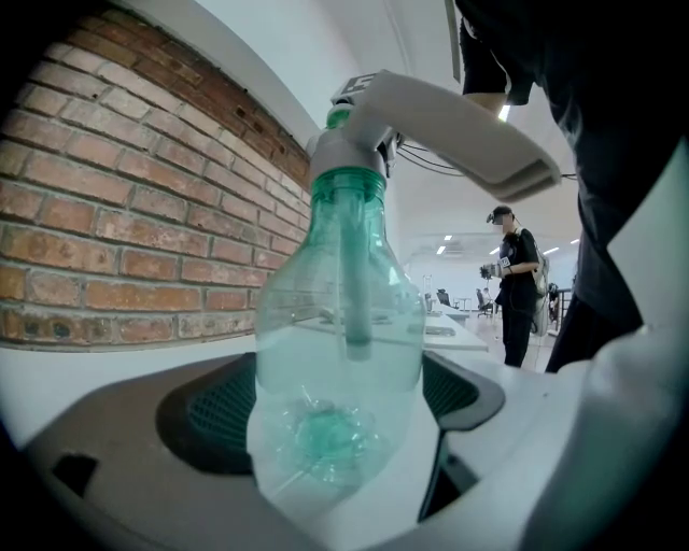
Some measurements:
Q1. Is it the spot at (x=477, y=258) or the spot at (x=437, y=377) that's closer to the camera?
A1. the spot at (x=437, y=377)

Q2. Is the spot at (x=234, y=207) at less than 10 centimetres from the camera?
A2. no

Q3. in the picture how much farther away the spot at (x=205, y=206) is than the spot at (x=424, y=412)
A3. 12.7 centimetres

